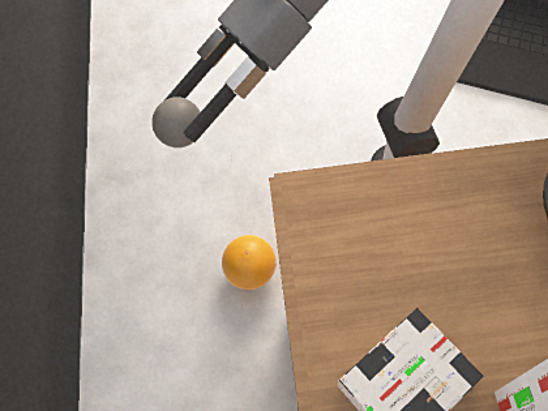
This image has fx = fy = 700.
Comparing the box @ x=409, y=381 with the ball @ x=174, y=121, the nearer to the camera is the box.
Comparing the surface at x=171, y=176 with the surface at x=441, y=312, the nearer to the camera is the surface at x=441, y=312.
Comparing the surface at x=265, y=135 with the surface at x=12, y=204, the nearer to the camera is the surface at x=12, y=204.
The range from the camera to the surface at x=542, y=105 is 1157 mm.
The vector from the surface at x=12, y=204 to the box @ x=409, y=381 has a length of 624 mm.
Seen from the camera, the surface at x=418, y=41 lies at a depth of 1219 mm.
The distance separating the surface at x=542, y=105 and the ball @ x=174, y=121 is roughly 693 mm.
